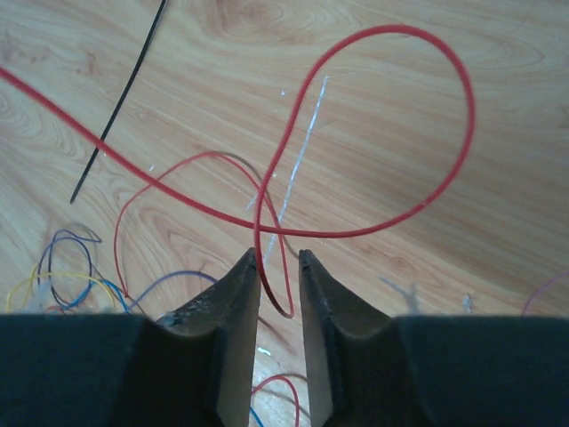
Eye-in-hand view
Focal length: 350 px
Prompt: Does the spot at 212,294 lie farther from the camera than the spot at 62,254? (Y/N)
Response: N.

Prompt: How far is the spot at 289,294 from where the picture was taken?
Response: The spot at 289,294 is at a depth of 20.9 cm.

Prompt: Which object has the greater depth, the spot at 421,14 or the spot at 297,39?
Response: From the camera's viewpoint, the farther of the spot at 421,14 and the spot at 297,39 is the spot at 297,39.

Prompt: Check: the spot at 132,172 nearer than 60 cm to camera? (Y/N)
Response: Y.

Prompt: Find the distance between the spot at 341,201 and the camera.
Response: The z-distance from the camera to the spot at 341,201 is 19.8 cm.

